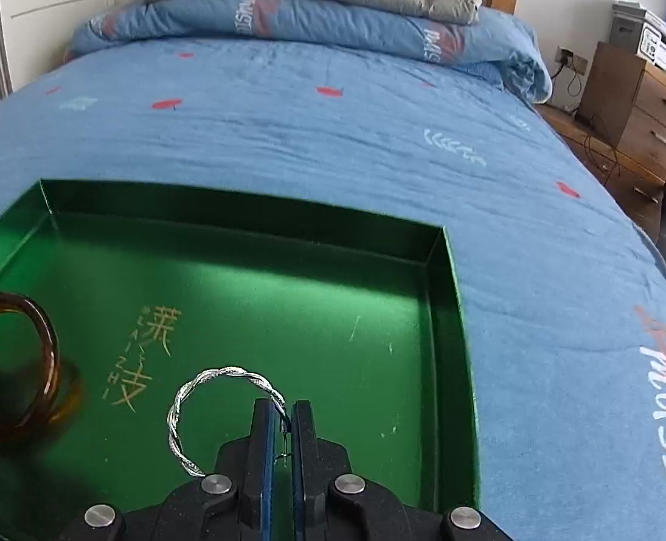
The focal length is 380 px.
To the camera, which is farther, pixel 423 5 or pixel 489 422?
pixel 423 5

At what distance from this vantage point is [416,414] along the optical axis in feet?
0.544

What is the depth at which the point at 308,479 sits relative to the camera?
0.076 metres

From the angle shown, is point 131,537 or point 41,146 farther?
point 41,146

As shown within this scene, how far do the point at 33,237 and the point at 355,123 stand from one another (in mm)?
379

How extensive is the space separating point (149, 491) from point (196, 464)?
24mm

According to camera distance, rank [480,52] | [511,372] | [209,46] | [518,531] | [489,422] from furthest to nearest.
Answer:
1. [480,52]
2. [209,46]
3. [511,372]
4. [489,422]
5. [518,531]

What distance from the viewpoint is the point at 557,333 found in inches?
8.97

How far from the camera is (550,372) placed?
0.660 ft

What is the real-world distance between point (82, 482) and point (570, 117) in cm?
183.1

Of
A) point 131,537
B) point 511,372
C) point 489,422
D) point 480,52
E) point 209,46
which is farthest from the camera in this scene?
point 480,52

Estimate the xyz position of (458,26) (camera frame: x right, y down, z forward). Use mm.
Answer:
(392, -725, 898)

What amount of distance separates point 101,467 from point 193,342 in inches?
3.04

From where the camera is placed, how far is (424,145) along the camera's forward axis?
0.442 metres

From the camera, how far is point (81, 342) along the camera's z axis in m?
0.162

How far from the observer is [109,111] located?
423 millimetres

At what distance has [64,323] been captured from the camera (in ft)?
0.553

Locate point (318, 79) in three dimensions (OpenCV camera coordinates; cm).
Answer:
(-1.6, -34.3, 61.2)

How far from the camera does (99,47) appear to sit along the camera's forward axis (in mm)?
906

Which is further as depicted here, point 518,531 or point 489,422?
point 489,422

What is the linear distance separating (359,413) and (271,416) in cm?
7.1

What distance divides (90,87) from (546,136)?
0.923 metres

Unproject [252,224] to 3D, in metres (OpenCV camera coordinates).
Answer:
(-0.051, -0.030, 0.237)
